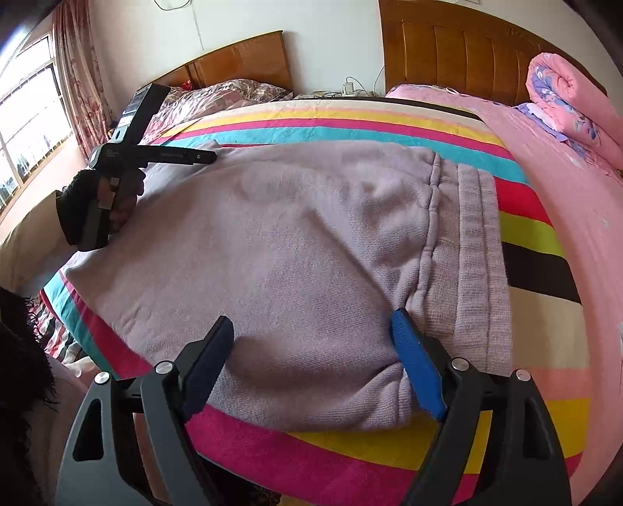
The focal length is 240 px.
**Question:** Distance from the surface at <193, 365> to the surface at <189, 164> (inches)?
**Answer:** around 9.9in

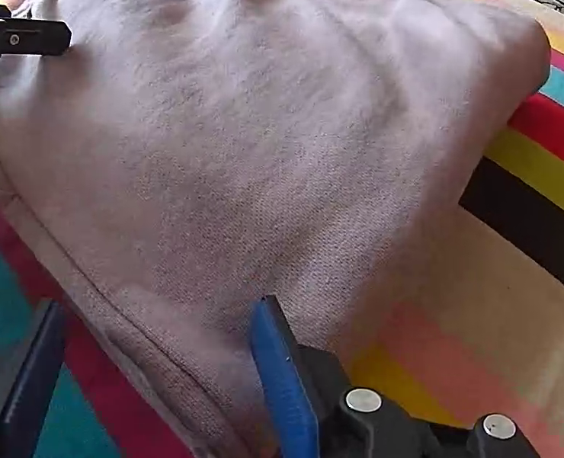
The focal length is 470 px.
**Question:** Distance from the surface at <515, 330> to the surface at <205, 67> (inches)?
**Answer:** around 6.5in

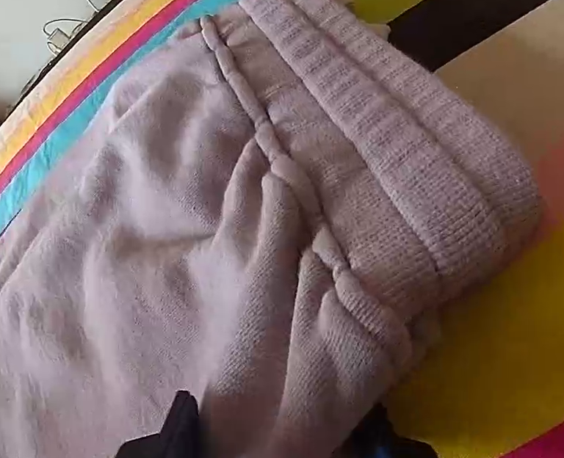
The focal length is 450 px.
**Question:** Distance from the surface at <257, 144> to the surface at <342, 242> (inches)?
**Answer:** around 1.9in

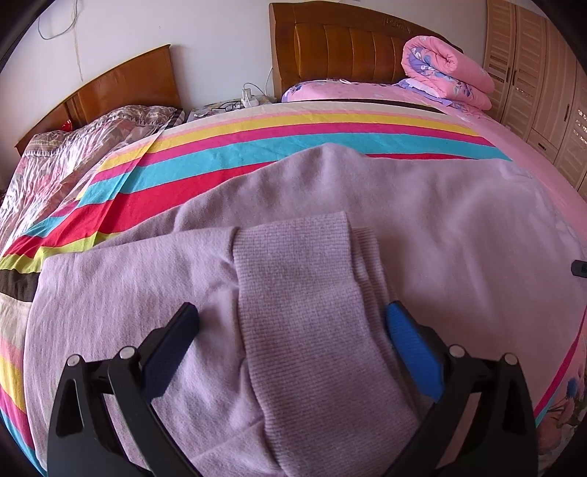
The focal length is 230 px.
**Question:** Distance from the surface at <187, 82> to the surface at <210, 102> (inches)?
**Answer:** around 8.7in

